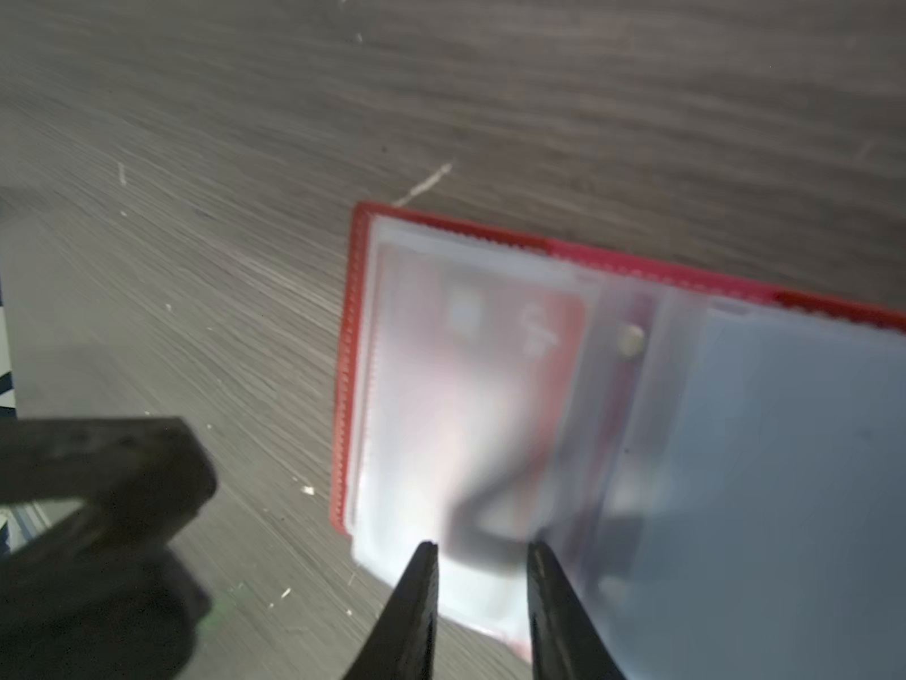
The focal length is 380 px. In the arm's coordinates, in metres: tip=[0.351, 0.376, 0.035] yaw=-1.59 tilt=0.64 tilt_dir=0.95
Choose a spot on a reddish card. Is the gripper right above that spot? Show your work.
Reddish card: at (480, 378)
Spot straight below the gripper: (501, 540)
Error right in the image ~ -0.006 m
Error up in the image ~ 0.041 m
Image right, in the arm's axes = (cos(yaw), sin(yaw)) = (cos(-1.59), sin(-1.59)) = (-0.019, -1.000)
Image up, in the arm's axes = (-sin(yaw), cos(yaw)) = (1.000, -0.019)
Move = error right * image right + error up * image up = -0.006 * (-0.019, -1.000) + 0.041 * (1.000, -0.019) = (0.041, 0.005) m
Goal = tip + move = (0.351, 0.376) + (0.041, 0.005) = (0.392, 0.381) m
Length of the move = sqrt(0.041**2 + 0.005**2) = 0.041 m
Lined up (within 0.02 m)? 0.041 >= 0.02, so no
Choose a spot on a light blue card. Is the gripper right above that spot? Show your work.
Light blue card: at (817, 440)
Spot straight below the gripper: (501, 540)
Error right in the image ~ 0.063 m
Error up in the image ~ 0.036 m
Image right, in the arm's axes = (cos(yaw), sin(yaw)) = (cos(-1.59), sin(-1.59)) = (-0.019, -1.000)
Image up, in the arm's axes = (-sin(yaw), cos(yaw)) = (1.000, -0.019)
Move = error right * image right + error up * image up = 0.063 * (-0.019, -1.000) + 0.036 * (1.000, -0.019) = (0.035, -0.064) m
Goal = tip + move = (0.351, 0.376) + (0.035, -0.064) = (0.386, 0.312) m
Length of the move = sqrt(0.035**2 + (-0.064)**2) = 0.073 m
Lined up (within 0.02 m)? 0.073 >= 0.02, so no
